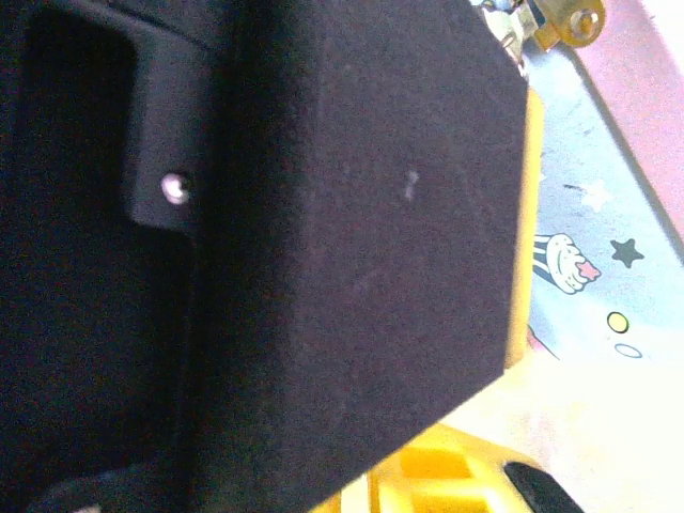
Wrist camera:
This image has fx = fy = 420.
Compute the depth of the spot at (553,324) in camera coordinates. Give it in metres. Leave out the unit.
0.134
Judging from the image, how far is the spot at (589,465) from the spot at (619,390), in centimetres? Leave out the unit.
2.7
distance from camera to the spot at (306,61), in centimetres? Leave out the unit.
3.1
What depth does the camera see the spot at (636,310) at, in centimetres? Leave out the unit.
14.4
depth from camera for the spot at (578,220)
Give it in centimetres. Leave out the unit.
14.5
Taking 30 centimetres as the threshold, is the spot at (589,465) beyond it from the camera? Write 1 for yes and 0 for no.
0
